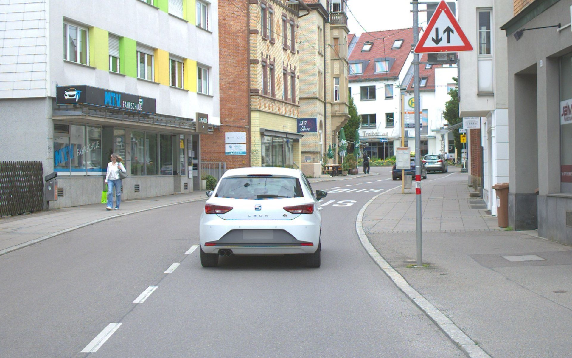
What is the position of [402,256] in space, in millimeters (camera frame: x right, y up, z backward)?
(1869, -1266, -16112)

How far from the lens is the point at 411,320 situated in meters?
10.0

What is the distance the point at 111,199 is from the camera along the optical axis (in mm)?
31388

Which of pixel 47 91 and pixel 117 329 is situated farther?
pixel 47 91

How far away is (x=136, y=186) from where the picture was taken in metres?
37.8

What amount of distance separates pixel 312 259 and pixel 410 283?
5.90ft

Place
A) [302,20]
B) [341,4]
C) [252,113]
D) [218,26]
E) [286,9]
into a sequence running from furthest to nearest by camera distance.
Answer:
[341,4] → [302,20] → [286,9] → [252,113] → [218,26]

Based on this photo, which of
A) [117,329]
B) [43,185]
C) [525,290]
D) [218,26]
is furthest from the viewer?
[218,26]

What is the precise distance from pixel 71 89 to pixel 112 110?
6.22 feet

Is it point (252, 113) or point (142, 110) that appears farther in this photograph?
point (252, 113)

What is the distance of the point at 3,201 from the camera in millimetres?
27167

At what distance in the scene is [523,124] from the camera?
67.7ft

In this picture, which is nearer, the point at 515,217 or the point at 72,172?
the point at 515,217

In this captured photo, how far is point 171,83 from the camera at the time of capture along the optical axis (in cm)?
4148

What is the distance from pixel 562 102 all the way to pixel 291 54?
44.8 m

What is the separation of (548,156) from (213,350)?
13620 millimetres

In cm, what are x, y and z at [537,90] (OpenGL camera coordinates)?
(510, 170, -2055)

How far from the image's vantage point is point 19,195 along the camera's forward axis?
28470mm

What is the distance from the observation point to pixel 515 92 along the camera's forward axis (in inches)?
985

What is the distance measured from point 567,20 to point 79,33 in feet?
66.1

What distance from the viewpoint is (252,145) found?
56.5 metres

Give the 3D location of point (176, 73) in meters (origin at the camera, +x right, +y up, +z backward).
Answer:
(-4.45, 4.18, -42.26)

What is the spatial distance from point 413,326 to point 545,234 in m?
10.6
